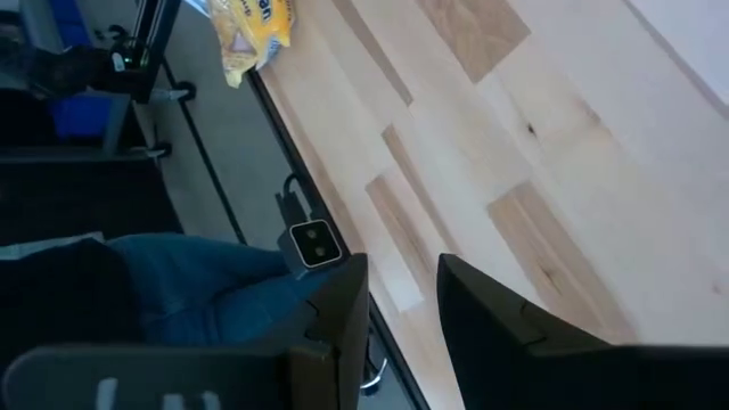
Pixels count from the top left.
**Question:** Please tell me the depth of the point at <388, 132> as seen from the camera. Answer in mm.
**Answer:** About 315 millimetres.

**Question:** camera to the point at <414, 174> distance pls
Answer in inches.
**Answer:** It's roughly 12.0 inches from the lens.

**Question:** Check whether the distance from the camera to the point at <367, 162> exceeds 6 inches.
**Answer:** yes

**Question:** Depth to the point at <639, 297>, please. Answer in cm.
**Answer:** Approximately 21.2 centimetres.

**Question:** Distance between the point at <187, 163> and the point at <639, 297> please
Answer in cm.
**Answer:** I'd say 247.4 centimetres.

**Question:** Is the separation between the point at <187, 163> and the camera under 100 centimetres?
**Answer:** no

